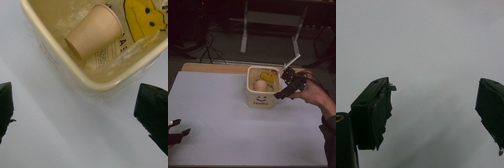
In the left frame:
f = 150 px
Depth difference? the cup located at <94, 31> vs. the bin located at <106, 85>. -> ~3.6 in
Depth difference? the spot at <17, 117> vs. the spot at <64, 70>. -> ~4.0 in
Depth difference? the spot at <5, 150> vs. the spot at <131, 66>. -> ~3.4 in
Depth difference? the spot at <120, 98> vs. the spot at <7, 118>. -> ~9.6 in
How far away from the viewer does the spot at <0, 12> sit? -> ~11.4 in
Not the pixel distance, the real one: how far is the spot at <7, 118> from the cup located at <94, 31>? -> ~8.4 in
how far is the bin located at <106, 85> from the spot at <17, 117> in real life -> ~7.7 in
